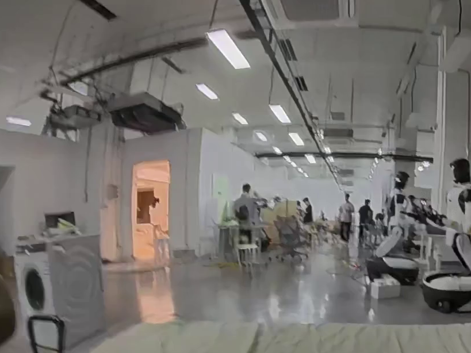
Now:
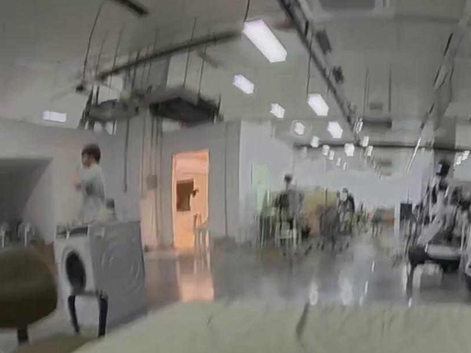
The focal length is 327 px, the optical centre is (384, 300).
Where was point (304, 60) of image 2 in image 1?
[268, 68]
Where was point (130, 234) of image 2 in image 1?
[89, 249]
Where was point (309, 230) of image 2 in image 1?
[268, 241]
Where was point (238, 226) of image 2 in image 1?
[197, 238]
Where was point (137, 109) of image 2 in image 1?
[99, 116]
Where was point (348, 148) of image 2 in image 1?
[308, 157]
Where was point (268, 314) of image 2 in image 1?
[222, 338]
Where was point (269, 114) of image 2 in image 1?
[231, 122]
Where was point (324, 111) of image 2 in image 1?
[286, 120]
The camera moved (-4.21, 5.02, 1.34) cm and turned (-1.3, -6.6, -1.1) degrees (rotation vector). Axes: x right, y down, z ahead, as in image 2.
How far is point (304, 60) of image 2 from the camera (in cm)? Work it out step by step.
Match in image 1: (268, 68)
Lens distortion: too large to triangulate
Depth by eye ≈ 599.6 cm
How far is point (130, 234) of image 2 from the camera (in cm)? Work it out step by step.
Match in image 1: (89, 249)
Lens distortion: too large to triangulate
Depth by eye ≈ 208.5 cm
